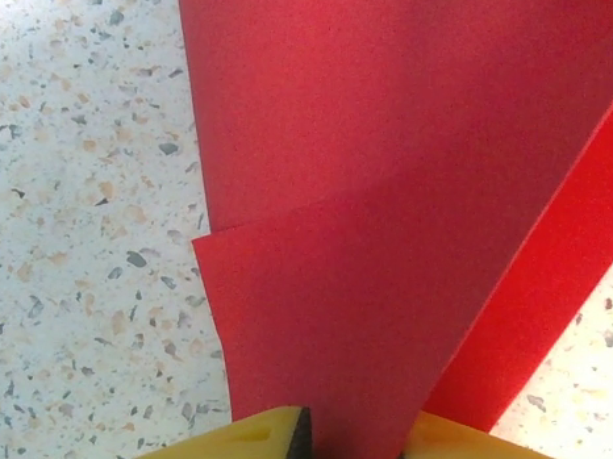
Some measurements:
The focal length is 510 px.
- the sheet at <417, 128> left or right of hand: right
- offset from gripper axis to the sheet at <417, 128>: right: 13mm and up: 48mm
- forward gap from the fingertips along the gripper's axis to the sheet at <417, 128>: 30mm
